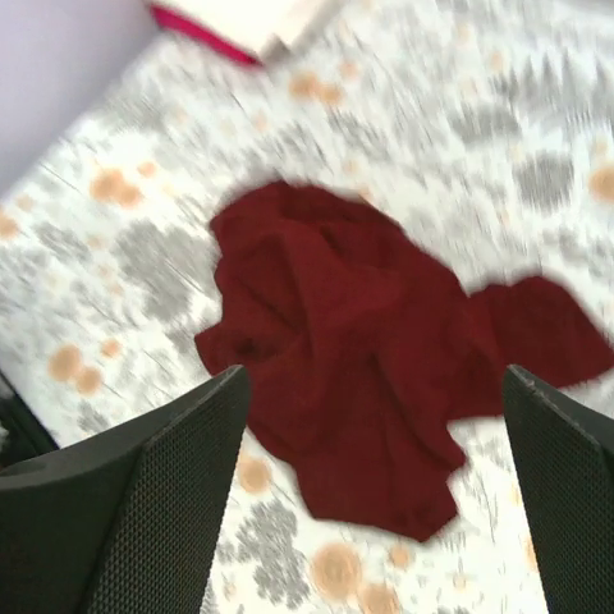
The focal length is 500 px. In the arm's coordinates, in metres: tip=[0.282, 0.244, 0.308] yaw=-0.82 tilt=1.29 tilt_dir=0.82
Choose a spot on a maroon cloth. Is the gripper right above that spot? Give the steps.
Maroon cloth: pixel (366, 348)
Where the gripper would land: (457, 473)
Gap right in the image ~ -0.066 m
Gap up in the image ~ 0.099 m
Image right, in the arm's axes = (cos(yaw), sin(yaw)) = (cos(-0.82), sin(-0.82)) = (0.682, -0.731)
Image up, in the arm's axes = (-sin(yaw), cos(yaw)) = (0.731, 0.682)
Move = gap right * image right + gap up * image up = -0.066 * (0.682, -0.731) + 0.099 * (0.731, 0.682) = (0.027, 0.116) m
Goal = tip + move = (0.282, 0.244) + (0.027, 0.116) = (0.309, 0.360) m
Length of the move = sqrt(0.027**2 + 0.116**2) = 0.119 m
Lined up (within 0.02 m)? 0.119 >= 0.02, so no
